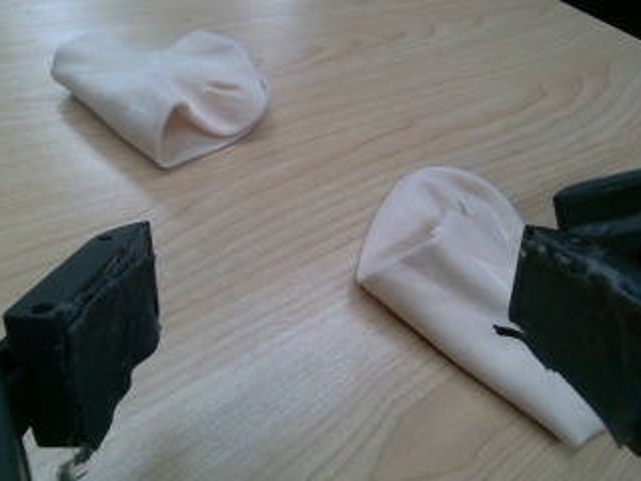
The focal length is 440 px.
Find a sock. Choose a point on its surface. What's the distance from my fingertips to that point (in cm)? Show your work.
Where the fingertips would meet: pixel (327, 269), depth ~ 11.4 cm
Sock: pixel (179, 95), depth ~ 19.1 cm
Forward = object depth - fingertip depth = 19.1 - 11.4 = 7.7 cm
Right of the fingertips ~ -5.9 cm
Down from the fingertips ~ -7.2 cm
Straight-line distance = sqrt(forward**2 + right**2 + down**2) = sqrt(7.7**2 + (-5.9)**2 + (-7.2)**2) = 12.1 cm
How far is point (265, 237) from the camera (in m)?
0.181
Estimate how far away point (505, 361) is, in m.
0.149
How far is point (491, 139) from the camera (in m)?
0.257
